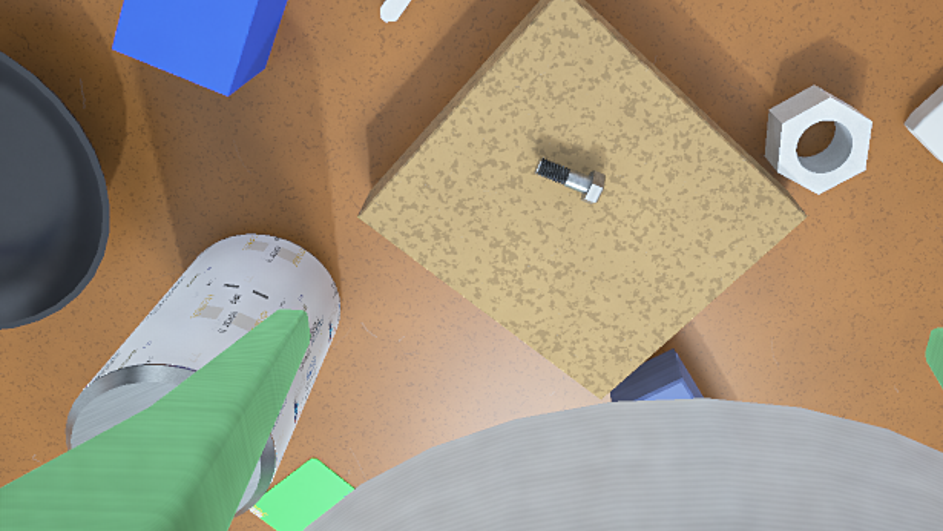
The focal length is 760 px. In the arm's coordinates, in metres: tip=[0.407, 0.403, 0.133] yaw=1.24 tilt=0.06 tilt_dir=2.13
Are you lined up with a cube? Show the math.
Cube: at (201, 8)
Going straight down, the gripper lands at: (565, 44)
Error right in the picture ≈ -0.134 m
Error up in the picture ≈ 0.013 m
Picture right, in the arm's axes = (cos(yaw), sin(yaw)) = (cos(1.24), sin(1.24)) = (0.325, 0.946)
Picture up, in the arm's axes = (-sin(yaw), cos(yaw)) = (-0.946, 0.325)
Move = error right * picture right + error up * picture up = -0.134 * (0.325, 0.946) + 0.013 * (-0.946, 0.325) = (-0.056, -0.123) m
Goal = tip + move = (0.407, 0.403) + (-0.056, -0.123) = (0.351, 0.280) m
Length of the move = sqrt((-0.056)^2 + (-0.123)^2) = 0.135 m
Lined up (within 0.02 m)? 0.135 >= 0.02, so no
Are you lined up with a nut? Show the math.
Nut: at (833, 157)
Going straight down, the gripper lands at: (565, 44)
Error right in the picture ≈ 0.122 m
Error up in the picture ≈ -0.052 m
Picture right, in the arm's axes = (cos(yaw), sin(yaw)) = (cos(1.24), sin(1.24)) = (0.325, 0.946)
Picture up, in the arm's axes = (-sin(yaw), cos(yaw)) = (-0.946, 0.325)
Move = error right * picture right + error up * picture up = 0.122 * (0.325, 0.946) + (-0.052) * (-0.946, 0.325) = (0.089, 0.099) m
Goal = tip + move = (0.407, 0.403) + (0.089, 0.099) = (0.496, 0.502) m
Length of the move = sqrt(0.089^2 + 0.099^2) = 0.133 m
Lined up (within 0.02 m)? 0.133 >= 0.02, so no
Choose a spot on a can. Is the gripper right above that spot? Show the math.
Can: at (209, 326)
Going straight down, the gripper lands at: (565, 44)
Error right in the picture ≈ -0.133 m
Error up in the picture ≈ -0.099 m
Picture right, in the arm's axes = (cos(yaw), sin(yaw)) = (cos(1.24), sin(1.24)) = (0.325, 0.946)
Picture up, in the arm's axes = (-sin(yaw), cos(yaw)) = (-0.946, 0.325)
Move = error right * picture right + error up * picture up = -0.133 * (0.325, 0.946) + (-0.099) * (-0.946, 0.325) = (0.050, -0.158) m
Goal = tip + move = (0.407, 0.403) + (0.050, -0.158) = (0.457, 0.245) m
Length of the move = sqrt(0.050^2 + (-0.158)^2) = 0.166 m
Lined up (within 0.02 m)? 0.166 >= 0.02, so no
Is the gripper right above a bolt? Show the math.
Bolt: at (572, 180)
Going straight down, the gripper lands at: (565, 44)
Error right in the picture ≈ 0.004 m
Error up in the picture ≈ -0.054 m
Picture right, in the arm's axes = (cos(yaw), sin(yaw)) = (cos(1.24), sin(1.24)) = (0.325, 0.946)
Picture up, in the arm's axes = (-sin(yaw), cos(yaw)) = (-0.946, 0.325)
Move = error right * picture right + error up * picture up = 0.004 * (0.325, 0.946) + (-0.054) * (-0.946, 0.325) = (0.052, -0.014) m
Goal = tip + move = (0.407, 0.403) + (0.052, -0.014) = (0.459, 0.389) m
Length of the move = sqrt(0.052^2 + (-0.014)^2) = 0.054 m
Lined up (within 0.02 m)? 0.054 >= 0.02, so no
